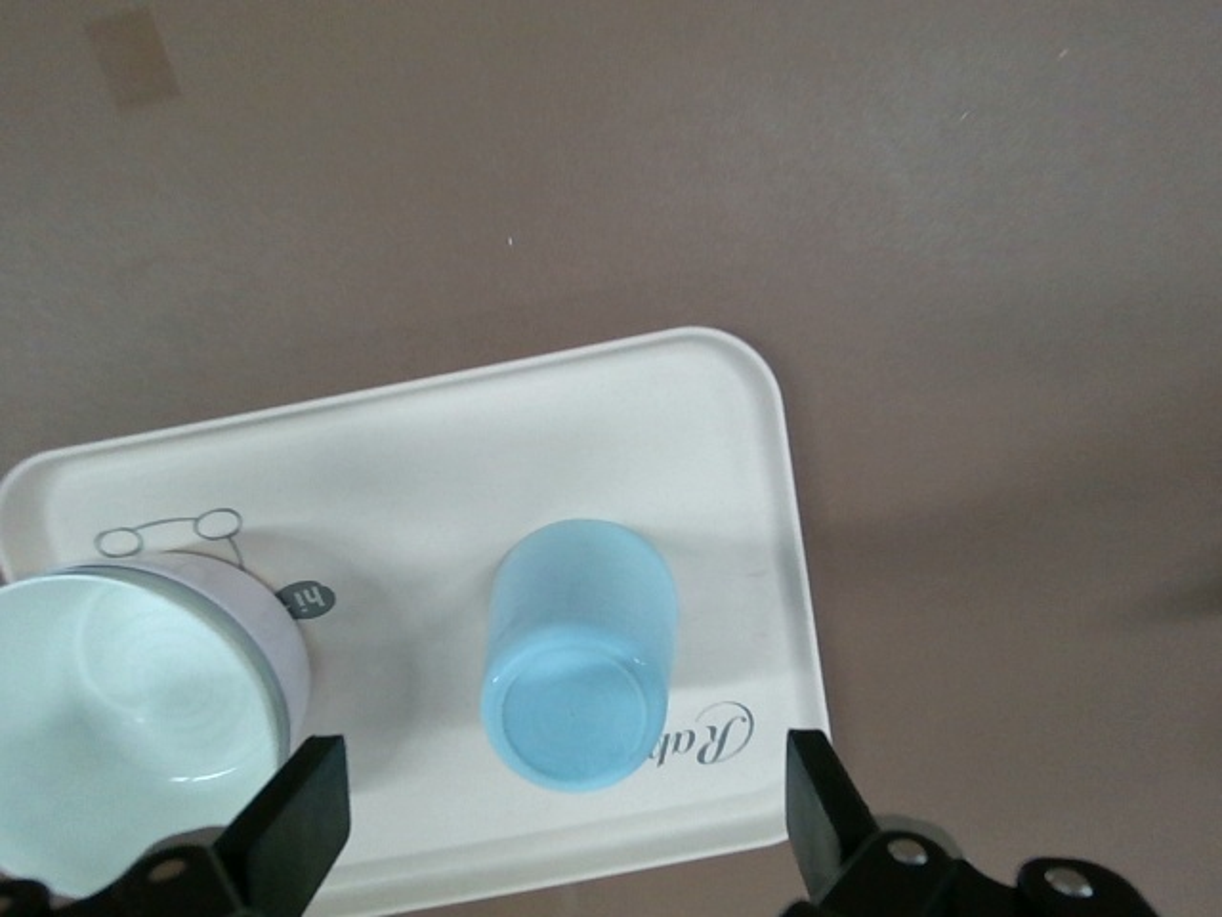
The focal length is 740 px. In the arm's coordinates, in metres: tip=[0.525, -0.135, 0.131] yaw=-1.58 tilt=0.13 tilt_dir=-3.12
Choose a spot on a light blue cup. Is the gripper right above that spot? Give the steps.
Light blue cup: at (577, 669)
Spot straight below the gripper: (578, 660)
Error right in the picture ~ 0.000 m
Error up in the picture ~ -0.002 m
Picture right, in the arm's axes = (cos(yaw), sin(yaw)) = (cos(-1.58), sin(-1.58)) = (-0.009, -1.000)
Picture up, in the arm's axes = (-sin(yaw), cos(yaw)) = (1.000, -0.009)
Move = error right * picture right + error up * picture up = 0.000 * (-0.009, -1.000) + (-0.002) * (1.000, -0.009) = (-0.002, 0.000) m
Target = tip + move = (0.525, -0.135) + (-0.002, 0.000) = (0.523, -0.135) m
Distance to move = sqrt((-0.002)**2 + 0.000**2) = 0.002 m
Lined up (within 0.02 m)? 0.002 < 0.02, so yes
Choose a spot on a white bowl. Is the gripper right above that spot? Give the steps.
White bowl: at (125, 669)
Spot straight below the gripper: (578, 660)
Error right in the picture ~ -0.182 m
Error up in the picture ~ -0.040 m
Picture right, in the arm's axes = (cos(yaw), sin(yaw)) = (cos(-1.58), sin(-1.58)) = (-0.009, -1.000)
Picture up, in the arm's axes = (-sin(yaw), cos(yaw)) = (1.000, -0.009)
Move = error right * picture right + error up * picture up = -0.182 * (-0.009, -1.000) + (-0.040) * (1.000, -0.009) = (-0.038, 0.182) m
Target = tip + move = (0.525, -0.135) + (-0.038, 0.182) = (0.487, 0.047) m
Distance to move = sqrt((-0.038)**2 + 0.182**2) = 0.186 m
Lined up (within 0.02 m)? 0.186 >= 0.02, so no
